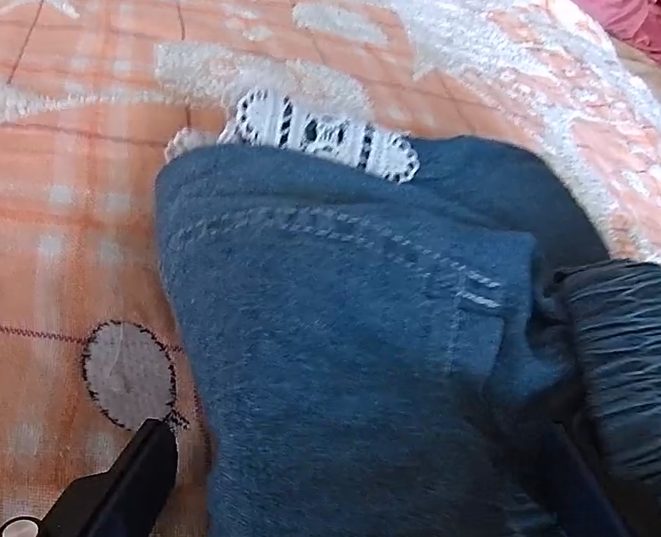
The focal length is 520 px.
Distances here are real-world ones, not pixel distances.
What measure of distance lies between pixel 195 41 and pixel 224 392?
0.200 meters

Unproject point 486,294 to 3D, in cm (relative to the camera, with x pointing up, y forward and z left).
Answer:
(-0.6, 12.7, -3.9)

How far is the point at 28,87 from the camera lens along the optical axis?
173 mm

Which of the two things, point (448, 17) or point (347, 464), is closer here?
point (347, 464)

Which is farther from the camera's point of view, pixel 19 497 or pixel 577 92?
pixel 577 92

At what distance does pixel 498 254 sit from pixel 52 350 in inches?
4.76

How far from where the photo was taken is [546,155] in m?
0.287

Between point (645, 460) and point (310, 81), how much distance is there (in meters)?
0.214

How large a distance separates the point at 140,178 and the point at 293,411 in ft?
0.375

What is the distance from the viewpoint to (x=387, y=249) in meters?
0.120

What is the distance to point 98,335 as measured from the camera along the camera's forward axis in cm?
13.0

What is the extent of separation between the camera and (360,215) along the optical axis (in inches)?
4.83

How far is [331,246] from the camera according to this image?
11.4cm

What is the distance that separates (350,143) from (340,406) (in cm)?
10.2

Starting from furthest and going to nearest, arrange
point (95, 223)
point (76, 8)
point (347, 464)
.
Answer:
point (76, 8) → point (95, 223) → point (347, 464)

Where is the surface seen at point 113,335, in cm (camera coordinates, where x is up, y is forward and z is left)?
(-1.8, 13.2, 5.9)

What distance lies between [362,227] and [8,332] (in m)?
0.097

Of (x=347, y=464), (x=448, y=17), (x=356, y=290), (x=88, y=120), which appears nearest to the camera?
(x=347, y=464)

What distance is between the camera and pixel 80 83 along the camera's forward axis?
0.186 m

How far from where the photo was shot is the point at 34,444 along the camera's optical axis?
10.6 centimetres

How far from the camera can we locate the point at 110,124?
178 millimetres

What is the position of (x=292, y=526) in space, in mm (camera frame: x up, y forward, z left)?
(-40, 74, 6)
